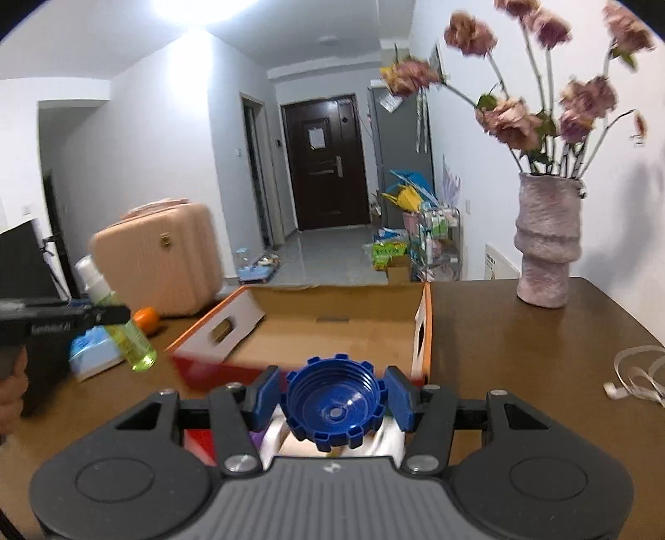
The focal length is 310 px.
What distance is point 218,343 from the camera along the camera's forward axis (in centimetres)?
45.6

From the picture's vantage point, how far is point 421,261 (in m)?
2.279

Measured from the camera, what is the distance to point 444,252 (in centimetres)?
204.7

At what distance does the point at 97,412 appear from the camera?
0.351 m

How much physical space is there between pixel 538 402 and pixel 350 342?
0.286 meters

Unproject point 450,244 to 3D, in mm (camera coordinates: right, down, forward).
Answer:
(813, -365, 2017)

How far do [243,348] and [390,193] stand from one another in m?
2.639

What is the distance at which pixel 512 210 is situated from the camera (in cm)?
106.3

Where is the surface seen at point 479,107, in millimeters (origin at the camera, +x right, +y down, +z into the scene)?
(214, -277, 352)

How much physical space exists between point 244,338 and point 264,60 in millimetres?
4419

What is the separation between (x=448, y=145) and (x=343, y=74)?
9.894ft

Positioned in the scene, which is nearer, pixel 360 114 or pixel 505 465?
pixel 505 465

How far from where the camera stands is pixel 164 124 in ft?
7.843

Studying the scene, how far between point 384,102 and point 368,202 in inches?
84.42

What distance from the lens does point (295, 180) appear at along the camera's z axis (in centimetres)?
467.5

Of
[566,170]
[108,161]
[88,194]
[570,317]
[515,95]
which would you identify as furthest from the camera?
[88,194]

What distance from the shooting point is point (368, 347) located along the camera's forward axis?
45.4 centimetres

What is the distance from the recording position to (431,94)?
2163mm

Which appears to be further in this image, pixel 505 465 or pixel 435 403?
pixel 435 403

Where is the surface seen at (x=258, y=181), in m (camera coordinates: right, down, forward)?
(-0.965, -1.490, 3.707)

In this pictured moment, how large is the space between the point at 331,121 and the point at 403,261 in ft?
10.292

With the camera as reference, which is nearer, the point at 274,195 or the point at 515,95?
the point at 515,95

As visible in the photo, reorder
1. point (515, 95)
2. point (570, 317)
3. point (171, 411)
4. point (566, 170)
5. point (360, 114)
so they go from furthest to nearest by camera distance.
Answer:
point (360, 114) > point (515, 95) > point (570, 317) > point (566, 170) > point (171, 411)
